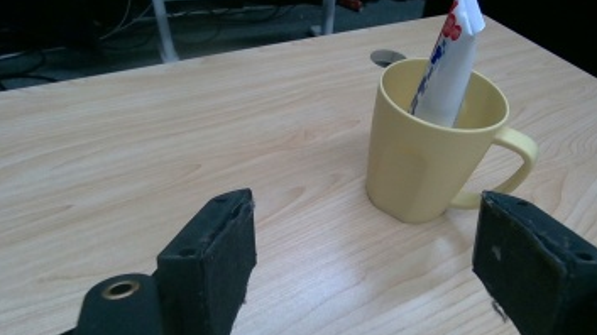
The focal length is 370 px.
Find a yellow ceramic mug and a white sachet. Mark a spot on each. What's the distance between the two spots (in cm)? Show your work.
Yellow ceramic mug: pixel (425, 156), depth ≈ 23.5 cm
White sachet: pixel (435, 105), depth ≈ 21.9 cm
Gap in the image plane ≈ 2.9 cm
Depth gap = 23.5 − 21.9 = 1.6 cm
Total distance = √(gap in the image plane² + depth gap²) = √(2.9² + 1.6²) = 3.3 cm
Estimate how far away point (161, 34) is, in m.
1.480
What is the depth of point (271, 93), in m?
0.396
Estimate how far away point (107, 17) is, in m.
1.647
